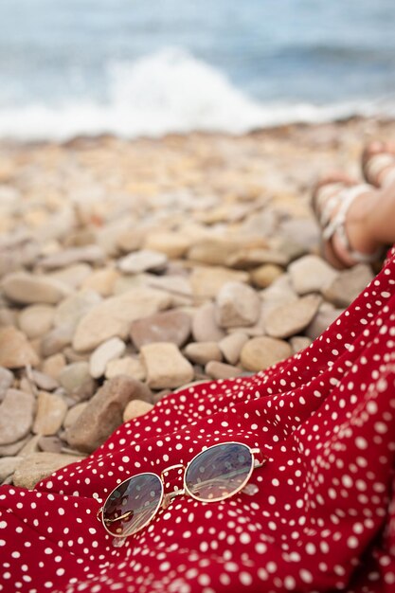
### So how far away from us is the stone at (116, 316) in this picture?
96.8 cm

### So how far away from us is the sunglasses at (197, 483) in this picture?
65.0 cm

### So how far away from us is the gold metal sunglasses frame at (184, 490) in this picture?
65.1 cm

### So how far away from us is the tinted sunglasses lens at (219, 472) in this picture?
64.8 cm

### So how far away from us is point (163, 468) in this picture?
68.6 cm

